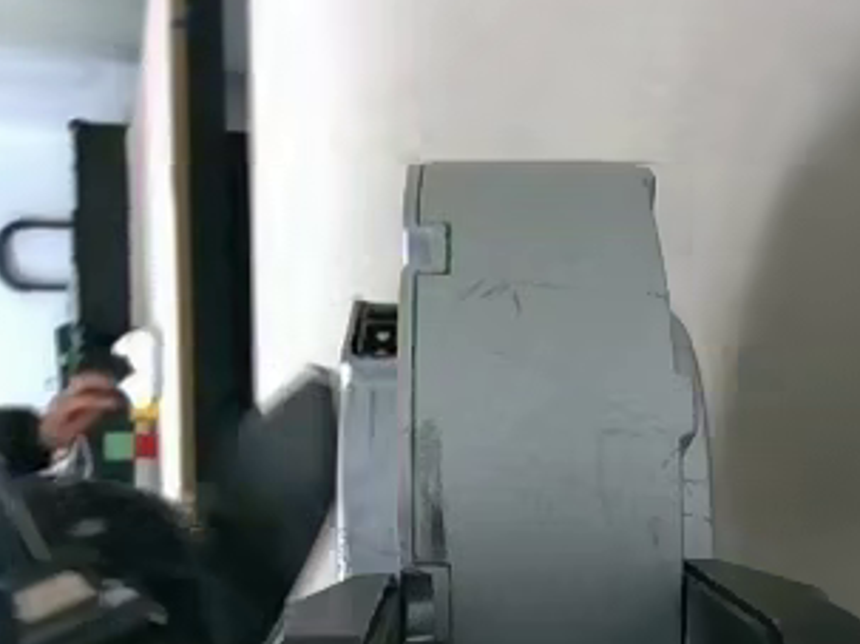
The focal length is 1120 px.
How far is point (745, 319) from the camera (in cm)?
17.7
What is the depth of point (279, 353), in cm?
60.2
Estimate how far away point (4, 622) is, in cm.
19.6
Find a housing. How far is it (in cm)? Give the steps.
Position in the image: (535, 512)
Edges: (407, 540), (685, 540)
Apparent size = 685 − 407 = 278 px
Physical size ≈ 2.4 cm
Distance from the camera = focal length × physical size / apparent size = 1120 × 2.4 / 278 = 9.7 cm
